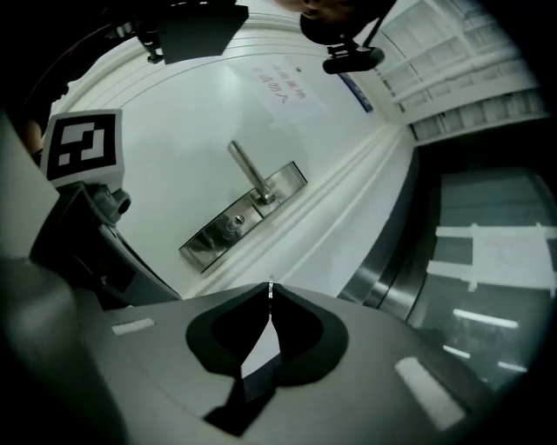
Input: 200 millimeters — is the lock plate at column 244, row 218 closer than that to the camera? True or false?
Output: False.
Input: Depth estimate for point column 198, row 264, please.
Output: 239 millimeters.
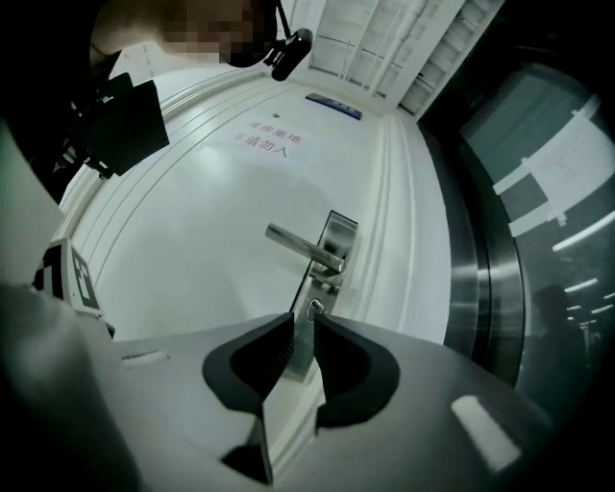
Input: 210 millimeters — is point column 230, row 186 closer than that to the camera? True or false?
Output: False.
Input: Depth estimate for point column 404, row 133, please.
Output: 549 millimeters.
